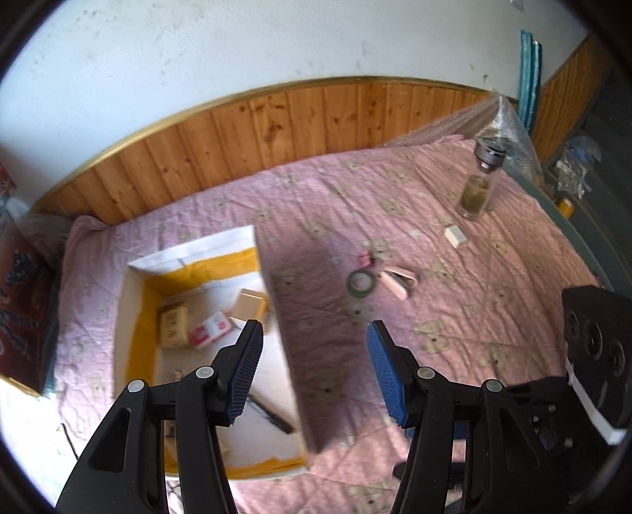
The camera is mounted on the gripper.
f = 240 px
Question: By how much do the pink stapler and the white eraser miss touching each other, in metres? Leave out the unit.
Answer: 0.124

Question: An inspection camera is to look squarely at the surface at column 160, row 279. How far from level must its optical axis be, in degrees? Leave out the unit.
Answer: 1

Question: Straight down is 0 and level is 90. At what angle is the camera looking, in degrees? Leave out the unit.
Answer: 38

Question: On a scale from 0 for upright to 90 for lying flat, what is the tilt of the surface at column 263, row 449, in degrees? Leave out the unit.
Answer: 89

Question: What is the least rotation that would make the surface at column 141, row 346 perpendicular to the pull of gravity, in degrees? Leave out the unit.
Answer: 90

